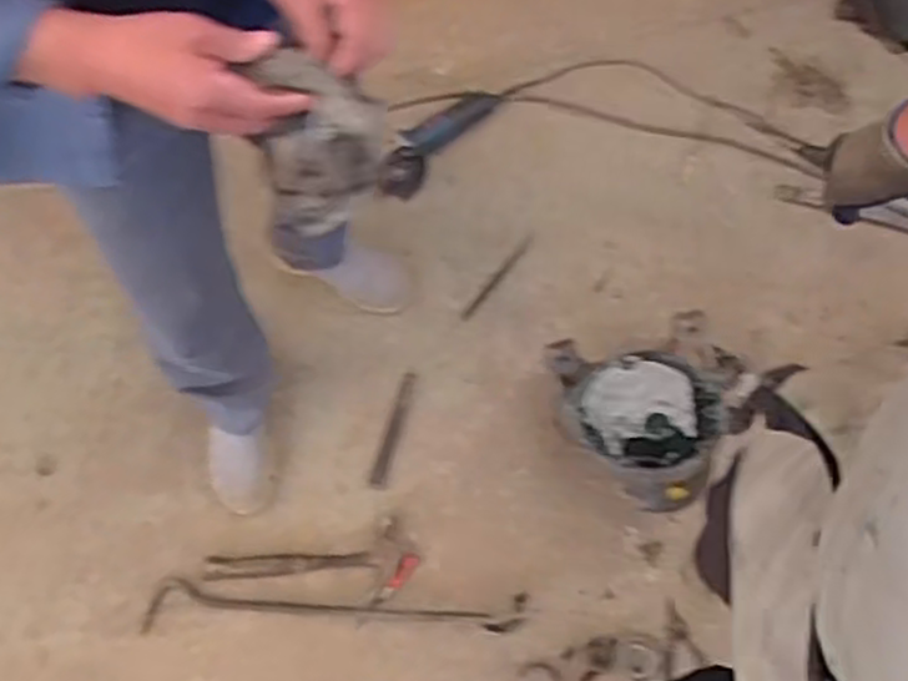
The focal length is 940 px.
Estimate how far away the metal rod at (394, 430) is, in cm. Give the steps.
Opposite edges: (413, 373), (373, 489)
Physical span: about 20.2 cm
Span in pixels = sqrt((413 - 373)^2 + (489 - 373)^2) = 123 px
Depth = focal length * physical span / span in pixels = 940 * 20.2 / 123 = 154.4 cm
